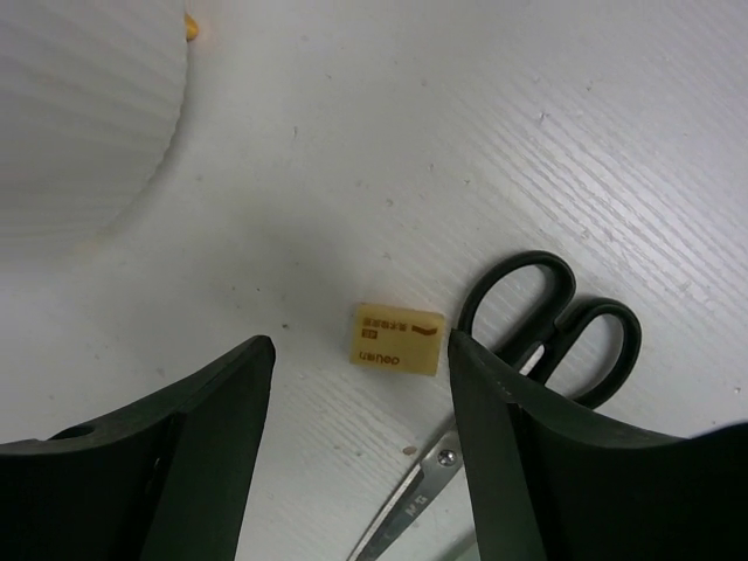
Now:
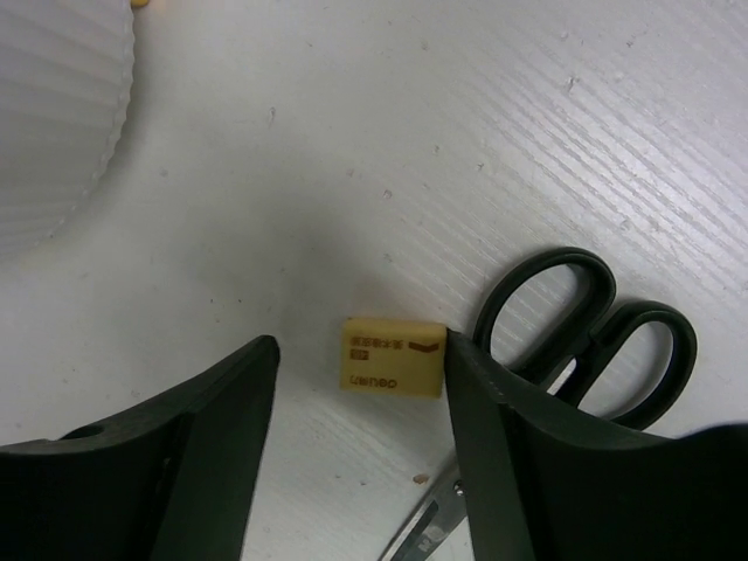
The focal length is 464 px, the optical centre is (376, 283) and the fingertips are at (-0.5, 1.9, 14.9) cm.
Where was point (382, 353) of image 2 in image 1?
[389, 333]
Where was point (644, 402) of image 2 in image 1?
[601, 384]
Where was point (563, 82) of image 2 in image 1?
[536, 116]
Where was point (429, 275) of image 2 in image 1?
[422, 271]
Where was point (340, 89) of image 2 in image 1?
[353, 114]
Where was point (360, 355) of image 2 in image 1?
[370, 334]
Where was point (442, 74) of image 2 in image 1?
[437, 105]
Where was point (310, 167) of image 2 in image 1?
[325, 178]
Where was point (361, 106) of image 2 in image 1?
[370, 129]
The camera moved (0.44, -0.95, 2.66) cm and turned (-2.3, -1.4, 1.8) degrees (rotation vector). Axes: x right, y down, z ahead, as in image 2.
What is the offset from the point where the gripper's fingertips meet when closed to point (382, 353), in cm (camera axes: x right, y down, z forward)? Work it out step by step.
Same point in image 1: (389, 333)
Lens distortion: small
Without the rotation = (389, 333) rotated by (2.3, 1.4, -1.8) degrees = (402, 314)
Shift in y = 314 - 353 = -39 px
Pixels from centre = 314 - 283 = 31 px
Depth = (focal length * move down - pixels from centre * move ahead) / shift = (464 * (-0.95) - 31 * 2.66) / (-39) = (-440.8 - 82.46) / (-39) = -523.26 / (-39) = 13.4 cm
Right of the camera = (x - centre x) * depth / focal length = (382 - 376) * 13.4 / 464 = 0.2 cm
Down from the camera = (y - centre y) * depth / focal length = (353 - 283) * 13.4 / 464 = 2.0 cm
Offset = (right, down, depth) - fingertips = (0.2, 2.0, 13.4) - (-0.5, 1.9, 14.9) = (0.7, 0.1, -1.5) cm
Would the fingertips close on that exact spot? maybe
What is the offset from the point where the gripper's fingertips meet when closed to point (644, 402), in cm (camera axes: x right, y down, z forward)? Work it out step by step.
Same point in image 1: (601, 384)
Lens distortion: small
Without the rotation = (601, 384) rotated by (2.3, 1.4, -1.8) degrees = (616, 358)
Shift in y = 358 - 402 = -44 px
Pixels from centre = 358 - 283 = 75 px
Depth = (focal length * move down - pixels from centre * move ahead) / shift = (464 * (-0.95) - 75 * 2.66) / (-44) = (-440.8 - 199.5) / (-44) = -640.3 / (-44) = 14.6 cm
Right of the camera ~ 8.6 cm
Down from the camera ~ 3.8 cm
Offset = (right, down, depth) - fingertips = (8.6, 3.8, 14.6) - (-0.5, 1.9, 14.9) = (9.1, 1.9, -0.3) cm
Would the fingertips close on that exact spot? no
